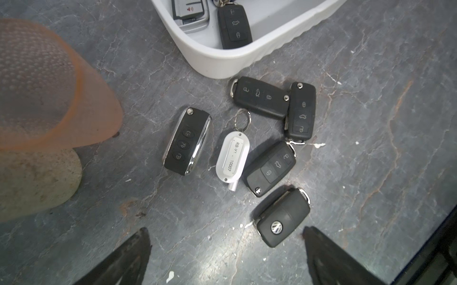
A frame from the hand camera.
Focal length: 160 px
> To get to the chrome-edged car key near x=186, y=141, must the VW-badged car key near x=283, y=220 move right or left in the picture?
left
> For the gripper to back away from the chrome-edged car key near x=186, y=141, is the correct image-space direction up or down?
down
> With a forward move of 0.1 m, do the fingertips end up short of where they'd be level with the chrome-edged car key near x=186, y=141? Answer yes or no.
no
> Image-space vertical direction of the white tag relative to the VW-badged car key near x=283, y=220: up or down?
up
